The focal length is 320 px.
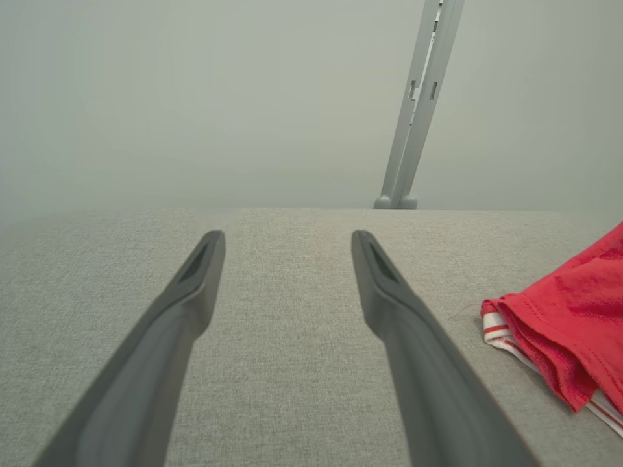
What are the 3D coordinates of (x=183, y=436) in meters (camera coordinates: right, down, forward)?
(-0.071, 0.114, 0.171)

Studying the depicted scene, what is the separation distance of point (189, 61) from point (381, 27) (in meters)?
0.364

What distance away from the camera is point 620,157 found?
0.849m

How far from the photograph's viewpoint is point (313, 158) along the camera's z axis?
2.324 feet

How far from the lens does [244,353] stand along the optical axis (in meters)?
0.219

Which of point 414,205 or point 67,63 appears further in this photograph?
point 414,205

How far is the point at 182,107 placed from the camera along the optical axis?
0.598 m

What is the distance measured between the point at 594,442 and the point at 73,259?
16.54 inches

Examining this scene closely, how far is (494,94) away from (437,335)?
796mm

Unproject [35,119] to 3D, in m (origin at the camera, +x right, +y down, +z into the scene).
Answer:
(-0.538, -0.224, 0.548)

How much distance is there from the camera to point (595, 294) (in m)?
0.242

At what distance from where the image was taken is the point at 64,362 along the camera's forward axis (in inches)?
7.72

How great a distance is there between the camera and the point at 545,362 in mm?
228

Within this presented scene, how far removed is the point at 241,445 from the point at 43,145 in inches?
27.97

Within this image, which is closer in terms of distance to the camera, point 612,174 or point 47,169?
point 47,169

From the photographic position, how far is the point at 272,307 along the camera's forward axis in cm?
25.7

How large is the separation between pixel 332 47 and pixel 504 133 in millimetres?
451

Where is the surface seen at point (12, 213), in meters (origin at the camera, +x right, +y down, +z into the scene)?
(-0.677, -0.044, 0.636)

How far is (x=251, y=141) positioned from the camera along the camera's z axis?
2.172 ft

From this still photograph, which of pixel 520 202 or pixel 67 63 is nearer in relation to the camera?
pixel 67 63

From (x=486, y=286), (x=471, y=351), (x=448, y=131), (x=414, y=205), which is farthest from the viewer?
(x=414, y=205)

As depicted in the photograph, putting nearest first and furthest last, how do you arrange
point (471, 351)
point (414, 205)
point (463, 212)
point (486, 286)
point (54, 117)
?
point (471, 351) → point (486, 286) → point (463, 212) → point (54, 117) → point (414, 205)

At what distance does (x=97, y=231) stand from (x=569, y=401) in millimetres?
431
